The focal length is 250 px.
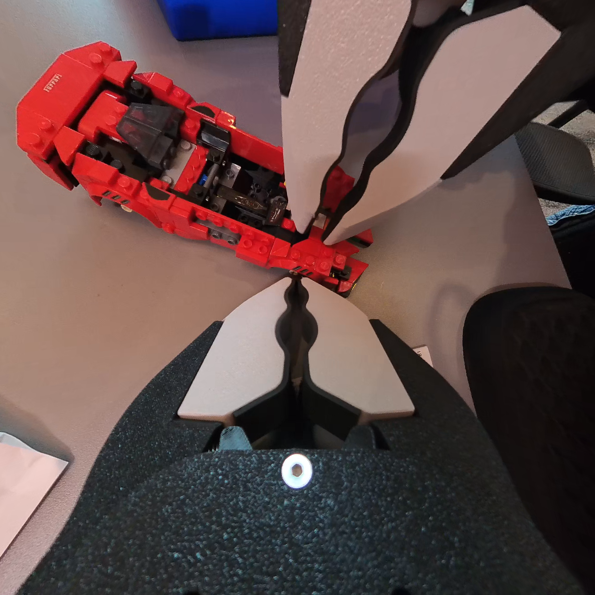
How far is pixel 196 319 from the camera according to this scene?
13.0cm

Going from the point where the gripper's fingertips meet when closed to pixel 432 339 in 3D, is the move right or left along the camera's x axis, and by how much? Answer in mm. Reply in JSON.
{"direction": "right", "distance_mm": 87}

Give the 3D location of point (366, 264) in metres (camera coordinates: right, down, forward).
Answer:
(0.041, -0.020, 0.148)

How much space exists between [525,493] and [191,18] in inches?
13.45

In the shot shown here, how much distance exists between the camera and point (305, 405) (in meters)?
0.083

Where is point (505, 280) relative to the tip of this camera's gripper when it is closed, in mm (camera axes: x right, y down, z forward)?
(156, -4, 42)

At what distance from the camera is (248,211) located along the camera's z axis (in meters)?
0.141

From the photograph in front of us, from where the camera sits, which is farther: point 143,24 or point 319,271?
point 143,24

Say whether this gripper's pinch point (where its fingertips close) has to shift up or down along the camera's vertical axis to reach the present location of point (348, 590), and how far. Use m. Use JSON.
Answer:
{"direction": "down", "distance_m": 0.052}

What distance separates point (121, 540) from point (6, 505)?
104mm

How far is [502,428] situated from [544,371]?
0.045m

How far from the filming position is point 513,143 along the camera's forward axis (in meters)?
0.228

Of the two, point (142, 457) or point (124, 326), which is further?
point (124, 326)

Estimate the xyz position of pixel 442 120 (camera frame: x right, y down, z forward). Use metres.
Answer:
(0.047, -0.057, 0.080)

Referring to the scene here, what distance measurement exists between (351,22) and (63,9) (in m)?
0.207

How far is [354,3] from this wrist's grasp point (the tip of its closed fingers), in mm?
106

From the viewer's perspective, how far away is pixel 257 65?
0.180 meters

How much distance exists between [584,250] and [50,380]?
0.383m

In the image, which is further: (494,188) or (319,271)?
(494,188)

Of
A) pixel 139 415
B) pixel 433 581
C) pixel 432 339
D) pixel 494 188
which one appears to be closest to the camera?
pixel 433 581

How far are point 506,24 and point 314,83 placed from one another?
0.167ft

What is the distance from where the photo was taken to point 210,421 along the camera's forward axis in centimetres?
6.3

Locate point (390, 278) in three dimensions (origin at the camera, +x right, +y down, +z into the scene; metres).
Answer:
(0.061, -0.013, 0.164)

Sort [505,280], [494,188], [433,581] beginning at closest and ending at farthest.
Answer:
[433,581] < [505,280] < [494,188]

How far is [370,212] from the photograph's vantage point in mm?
105

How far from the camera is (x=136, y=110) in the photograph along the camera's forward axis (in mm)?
113

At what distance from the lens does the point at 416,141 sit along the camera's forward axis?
8.5 cm
